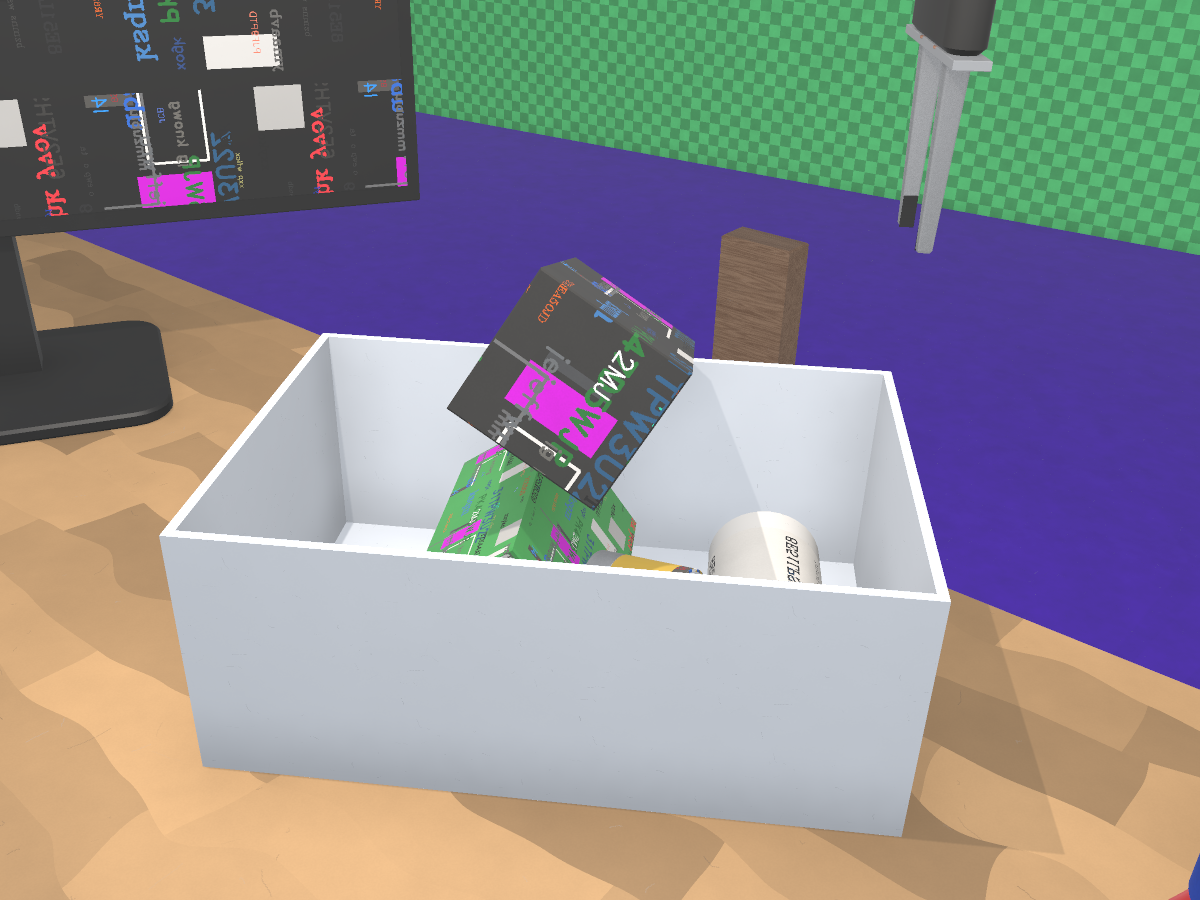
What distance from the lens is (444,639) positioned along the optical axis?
45.8cm

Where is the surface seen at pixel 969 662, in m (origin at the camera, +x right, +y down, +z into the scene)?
(0.185, 0.106, 0.582)

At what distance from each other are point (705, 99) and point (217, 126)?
3.574m

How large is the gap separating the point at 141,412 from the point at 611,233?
2.856 metres

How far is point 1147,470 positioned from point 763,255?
0.882 meters

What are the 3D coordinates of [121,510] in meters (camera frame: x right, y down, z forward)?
(-0.282, 0.036, 0.685)

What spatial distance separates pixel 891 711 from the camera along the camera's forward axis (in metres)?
0.450

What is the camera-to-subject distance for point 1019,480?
228.0cm

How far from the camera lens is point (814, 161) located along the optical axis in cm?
402.3

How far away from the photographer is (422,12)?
4.643m

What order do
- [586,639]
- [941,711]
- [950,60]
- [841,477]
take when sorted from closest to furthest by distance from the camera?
[586,639], [941,711], [841,477], [950,60]

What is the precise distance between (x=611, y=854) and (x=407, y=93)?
1.847 ft

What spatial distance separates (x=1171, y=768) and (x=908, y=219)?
1.383 ft

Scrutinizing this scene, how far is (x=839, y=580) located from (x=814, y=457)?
0.071 metres

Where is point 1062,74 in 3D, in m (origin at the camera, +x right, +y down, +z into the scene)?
(1.393, -1.131, 3.497)

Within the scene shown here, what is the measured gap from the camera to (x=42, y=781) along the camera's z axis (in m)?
0.496

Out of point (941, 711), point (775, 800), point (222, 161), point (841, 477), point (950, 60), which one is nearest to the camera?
point (775, 800)

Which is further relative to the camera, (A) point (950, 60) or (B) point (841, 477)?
(A) point (950, 60)

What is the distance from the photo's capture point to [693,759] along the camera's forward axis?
1.553 feet

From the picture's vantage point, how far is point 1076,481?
2.282 meters

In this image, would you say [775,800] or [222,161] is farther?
[222,161]

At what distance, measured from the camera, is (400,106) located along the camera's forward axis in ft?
2.702
